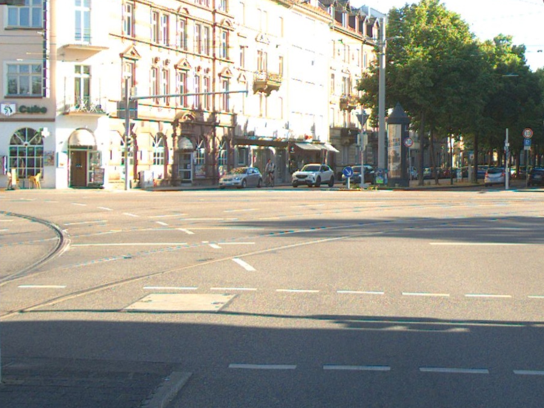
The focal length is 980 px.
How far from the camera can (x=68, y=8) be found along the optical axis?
58706 millimetres

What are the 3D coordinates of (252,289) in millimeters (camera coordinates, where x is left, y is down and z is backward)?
(206, 882, -10804)

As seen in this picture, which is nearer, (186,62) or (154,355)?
(154,355)

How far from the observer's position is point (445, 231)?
61.9 ft

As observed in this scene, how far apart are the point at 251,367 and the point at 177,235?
11.2 metres

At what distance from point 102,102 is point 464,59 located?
2518cm

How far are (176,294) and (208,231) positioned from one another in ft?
27.1

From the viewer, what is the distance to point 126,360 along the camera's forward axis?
725 centimetres

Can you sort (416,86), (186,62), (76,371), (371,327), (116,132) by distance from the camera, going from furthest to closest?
(186,62) > (416,86) > (116,132) > (371,327) > (76,371)

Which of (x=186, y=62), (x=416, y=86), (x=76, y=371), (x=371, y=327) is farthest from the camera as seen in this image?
(x=186, y=62)

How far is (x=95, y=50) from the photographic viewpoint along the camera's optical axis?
2324 inches

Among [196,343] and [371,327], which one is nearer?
[196,343]

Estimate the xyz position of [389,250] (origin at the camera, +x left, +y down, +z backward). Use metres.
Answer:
(-1.85, 0.70, -15.45)

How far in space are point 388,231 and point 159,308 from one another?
1005 centimetres

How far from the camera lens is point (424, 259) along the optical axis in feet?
46.2

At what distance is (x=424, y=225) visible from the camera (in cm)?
2049

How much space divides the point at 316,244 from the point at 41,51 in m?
45.7

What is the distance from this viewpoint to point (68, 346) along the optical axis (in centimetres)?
775

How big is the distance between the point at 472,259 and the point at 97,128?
157 ft

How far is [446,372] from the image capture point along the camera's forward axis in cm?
689

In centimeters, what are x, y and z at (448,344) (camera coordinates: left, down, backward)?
(-143, 109, -792)

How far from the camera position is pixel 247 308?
9552 millimetres

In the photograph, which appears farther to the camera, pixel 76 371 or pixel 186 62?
pixel 186 62
